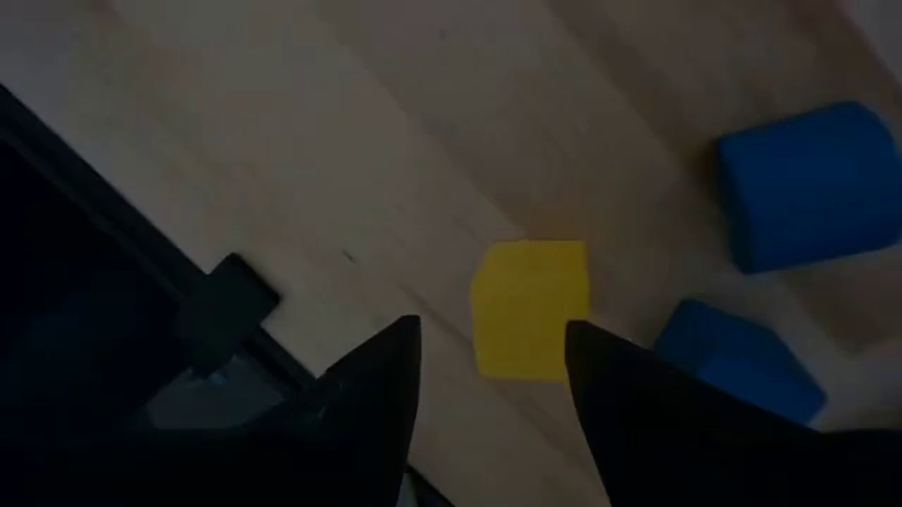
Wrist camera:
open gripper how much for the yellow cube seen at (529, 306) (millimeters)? 31 mm
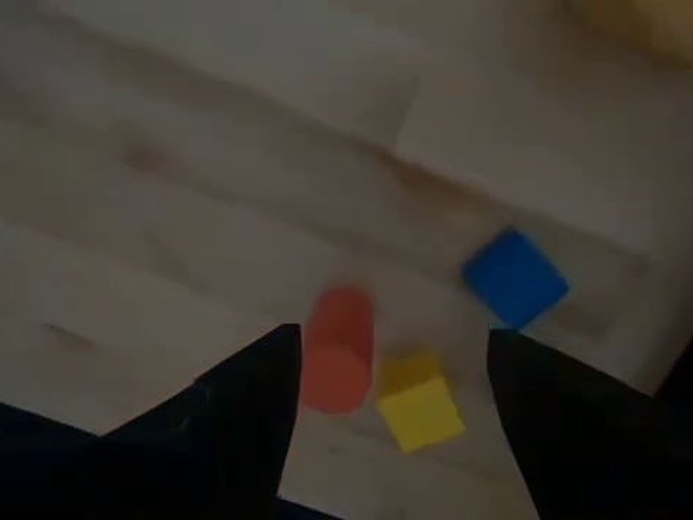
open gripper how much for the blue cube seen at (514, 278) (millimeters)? 38 mm
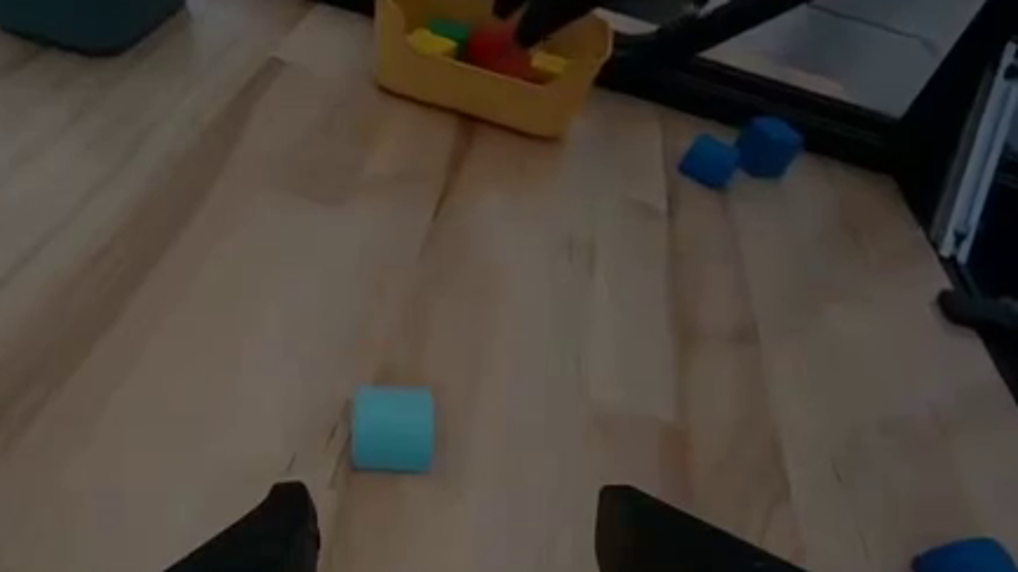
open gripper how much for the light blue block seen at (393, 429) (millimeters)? 30 mm
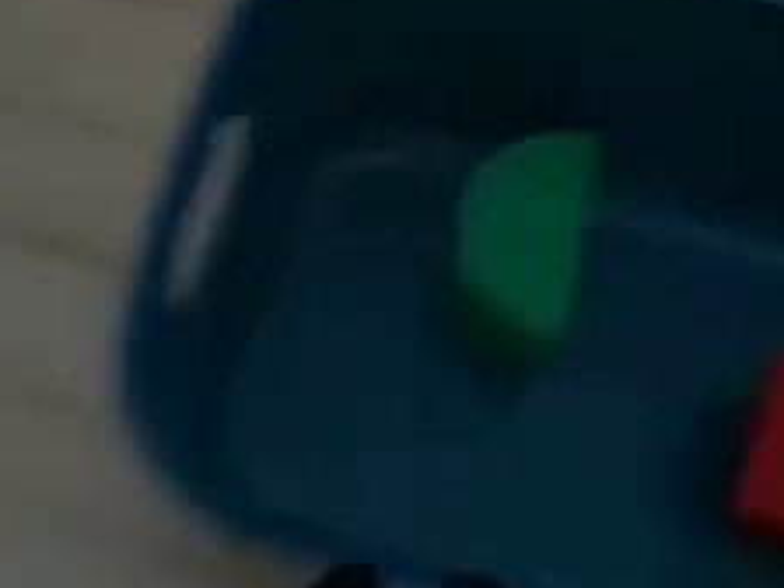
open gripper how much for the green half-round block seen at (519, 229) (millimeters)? 22 mm
